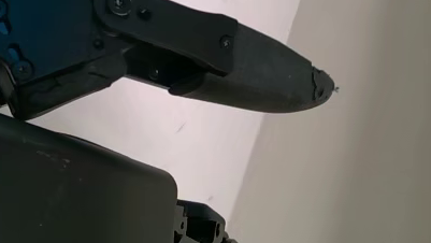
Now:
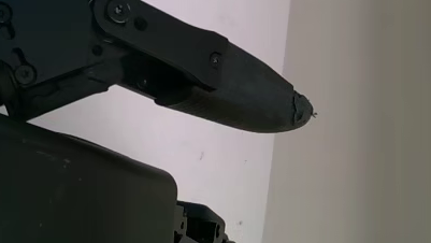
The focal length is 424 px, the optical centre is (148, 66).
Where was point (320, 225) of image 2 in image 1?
[288, 211]
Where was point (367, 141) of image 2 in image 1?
[349, 139]
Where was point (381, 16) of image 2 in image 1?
[388, 19]
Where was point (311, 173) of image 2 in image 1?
[289, 161]
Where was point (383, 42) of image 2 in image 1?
[385, 45]
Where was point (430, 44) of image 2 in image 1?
out of view
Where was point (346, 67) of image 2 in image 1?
[344, 64]
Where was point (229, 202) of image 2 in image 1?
[202, 174]
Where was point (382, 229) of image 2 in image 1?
[345, 225]
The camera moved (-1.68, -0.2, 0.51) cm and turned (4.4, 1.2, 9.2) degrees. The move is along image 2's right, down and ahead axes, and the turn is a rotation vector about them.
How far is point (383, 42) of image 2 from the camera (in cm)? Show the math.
Same point in image 1: (385, 45)
Lens distortion: small
With the camera's turn undone = (385, 45) rotated by (-4.4, -1.2, -9.2) degrees = (369, 41)
Parallax in x = 369 - 383 = -14 px
Pixels from centre = 369 - 148 = 221 px
Depth = (focal length · move right - pixels from centre · move ahead) / parallax = (424 · (-1.68) - 221 · 0.51) / (-14) = (-712.32 - 112.71) / (-14) = -825.03 / (-14) = 58.9 cm
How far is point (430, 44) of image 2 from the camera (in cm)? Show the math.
Same point in image 1: out of view, so can't triangulate
Depth ≈ 55.8 cm
